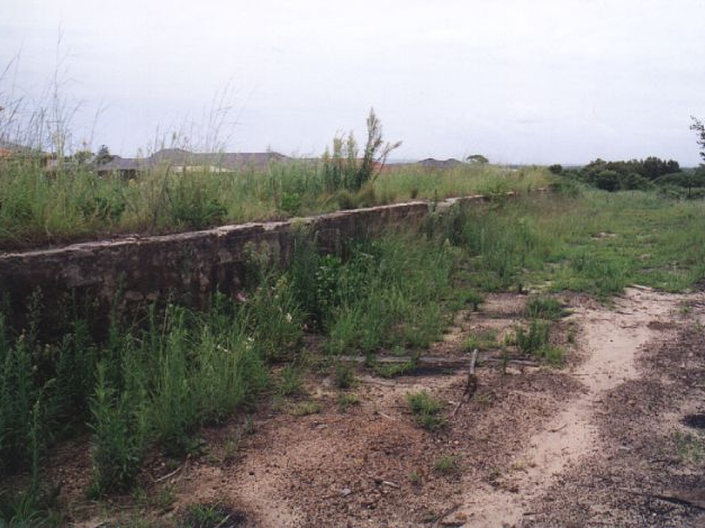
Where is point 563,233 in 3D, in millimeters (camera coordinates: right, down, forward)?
(3433, -502, 10223)

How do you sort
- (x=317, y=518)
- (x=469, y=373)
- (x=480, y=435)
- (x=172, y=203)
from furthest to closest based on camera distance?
(x=172, y=203)
(x=469, y=373)
(x=480, y=435)
(x=317, y=518)

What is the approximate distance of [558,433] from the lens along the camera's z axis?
126 inches

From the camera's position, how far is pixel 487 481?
9.03ft

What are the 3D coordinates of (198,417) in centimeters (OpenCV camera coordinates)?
(-78, 78, 323)

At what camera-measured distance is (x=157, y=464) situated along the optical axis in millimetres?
2893

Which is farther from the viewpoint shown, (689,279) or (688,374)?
(689,279)

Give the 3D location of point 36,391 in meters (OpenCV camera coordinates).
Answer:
(-1.49, 0.60, 3.01)

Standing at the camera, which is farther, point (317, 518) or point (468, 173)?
point (468, 173)

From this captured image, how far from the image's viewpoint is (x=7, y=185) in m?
3.87

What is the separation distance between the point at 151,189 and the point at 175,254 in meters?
0.85

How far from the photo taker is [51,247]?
3587 millimetres

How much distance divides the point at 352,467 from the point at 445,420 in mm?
686

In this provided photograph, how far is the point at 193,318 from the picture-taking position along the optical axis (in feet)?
13.4

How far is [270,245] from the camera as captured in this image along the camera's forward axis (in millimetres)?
4999

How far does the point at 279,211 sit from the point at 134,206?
5.03ft

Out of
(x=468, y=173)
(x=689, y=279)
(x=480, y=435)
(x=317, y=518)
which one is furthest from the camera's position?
(x=468, y=173)

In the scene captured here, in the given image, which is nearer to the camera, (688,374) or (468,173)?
(688,374)

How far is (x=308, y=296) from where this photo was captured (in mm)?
4998

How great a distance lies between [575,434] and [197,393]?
1947 mm

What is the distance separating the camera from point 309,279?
5103mm

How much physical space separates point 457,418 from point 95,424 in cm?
186

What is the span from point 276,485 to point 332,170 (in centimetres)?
543
